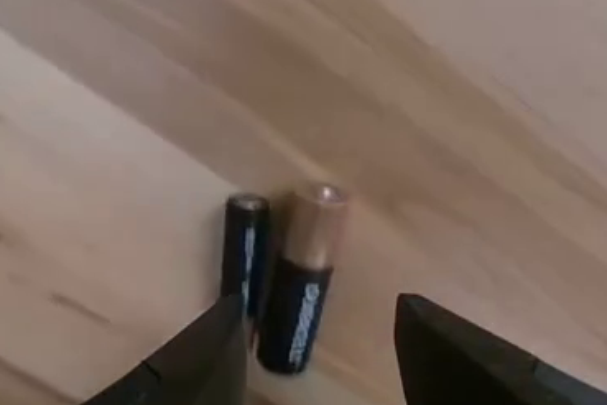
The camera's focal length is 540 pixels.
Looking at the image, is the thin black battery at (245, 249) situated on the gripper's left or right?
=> Left.
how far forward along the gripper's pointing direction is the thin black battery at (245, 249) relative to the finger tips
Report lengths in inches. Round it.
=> Around 1 inch.
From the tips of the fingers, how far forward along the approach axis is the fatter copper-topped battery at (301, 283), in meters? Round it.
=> Around 0.02 meters.
